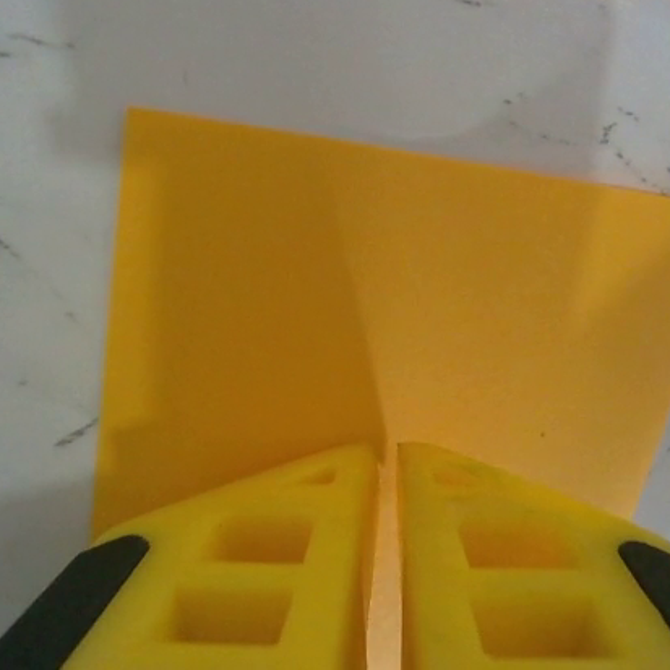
tool-frame planar gripper move to the paper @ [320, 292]	left by 1 cm, up by 3 cm
